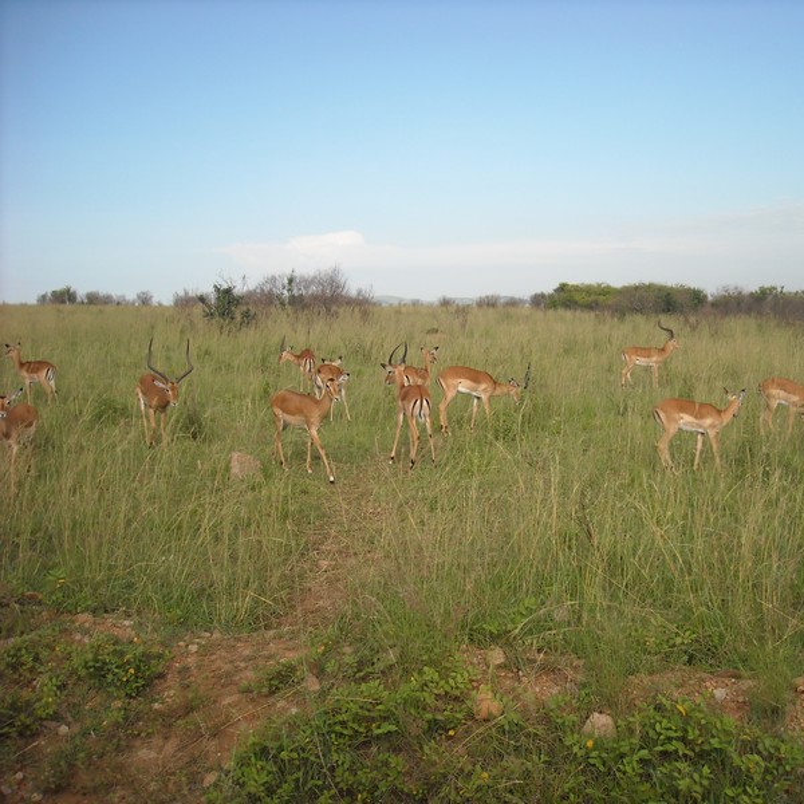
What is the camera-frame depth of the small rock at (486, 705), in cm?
472.0
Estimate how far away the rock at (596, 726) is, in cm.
447.0
